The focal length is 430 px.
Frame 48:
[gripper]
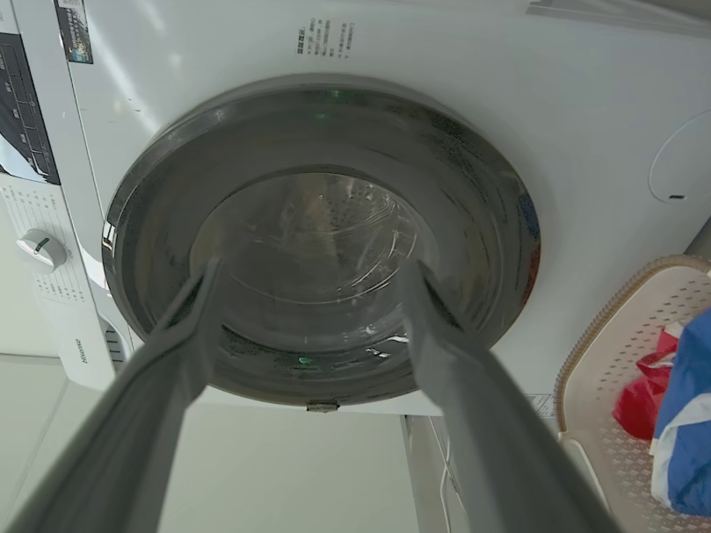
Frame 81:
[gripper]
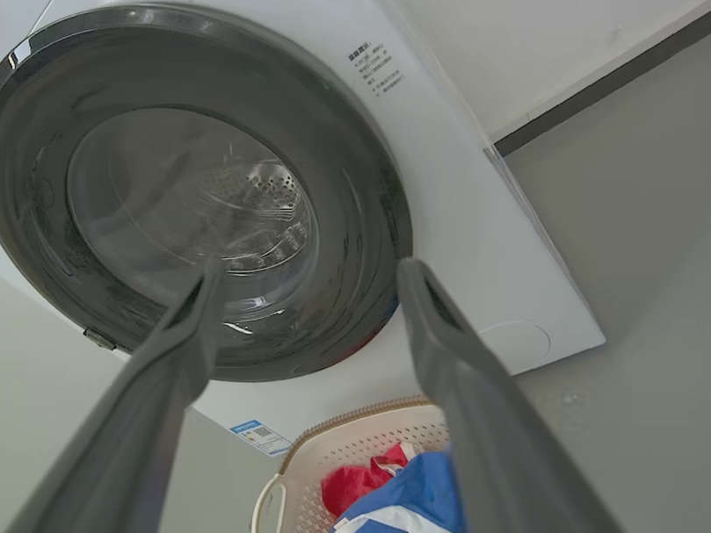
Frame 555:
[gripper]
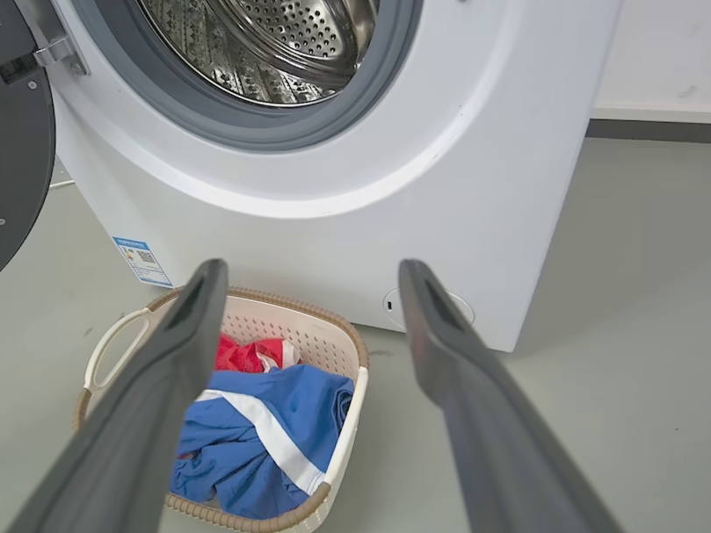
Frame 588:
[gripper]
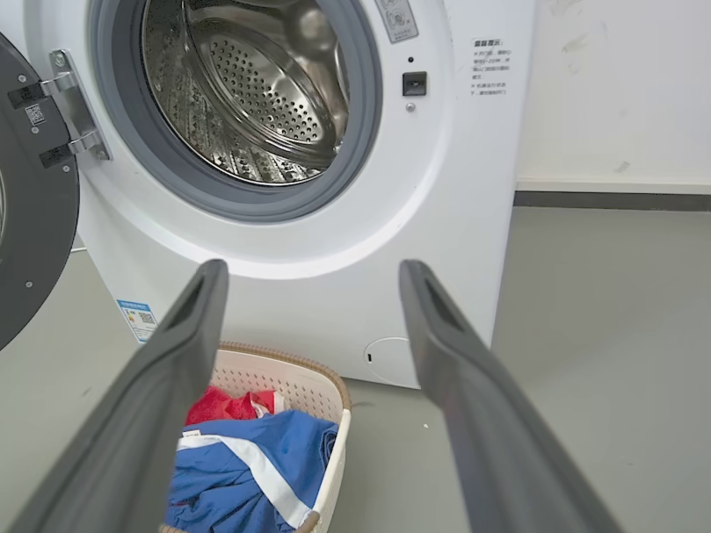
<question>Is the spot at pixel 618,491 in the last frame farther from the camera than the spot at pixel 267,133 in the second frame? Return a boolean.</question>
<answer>True</answer>
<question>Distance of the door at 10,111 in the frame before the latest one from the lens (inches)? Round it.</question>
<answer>Roughly 15 inches.</answer>
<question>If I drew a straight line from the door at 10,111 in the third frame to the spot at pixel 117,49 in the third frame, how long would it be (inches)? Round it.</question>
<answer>Roughly 5 inches.</answer>
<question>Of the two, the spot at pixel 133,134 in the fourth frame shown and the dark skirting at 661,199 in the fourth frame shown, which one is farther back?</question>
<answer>The dark skirting at 661,199 in the fourth frame shown.</answer>
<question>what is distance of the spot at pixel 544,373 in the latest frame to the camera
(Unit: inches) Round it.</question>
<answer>Roughly 29 inches.</answer>
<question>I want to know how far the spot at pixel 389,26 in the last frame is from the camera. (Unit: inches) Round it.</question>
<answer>Roughly 15 inches.</answer>
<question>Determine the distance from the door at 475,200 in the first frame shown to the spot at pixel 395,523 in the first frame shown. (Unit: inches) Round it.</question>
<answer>Roughly 46 inches.</answer>
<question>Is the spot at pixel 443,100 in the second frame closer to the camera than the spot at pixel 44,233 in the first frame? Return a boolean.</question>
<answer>True</answer>
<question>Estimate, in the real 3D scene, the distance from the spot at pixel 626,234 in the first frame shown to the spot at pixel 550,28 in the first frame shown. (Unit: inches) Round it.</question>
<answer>Roughly 11 inches.</answer>
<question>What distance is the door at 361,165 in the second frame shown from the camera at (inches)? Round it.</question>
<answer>Roughly 15 inches.</answer>
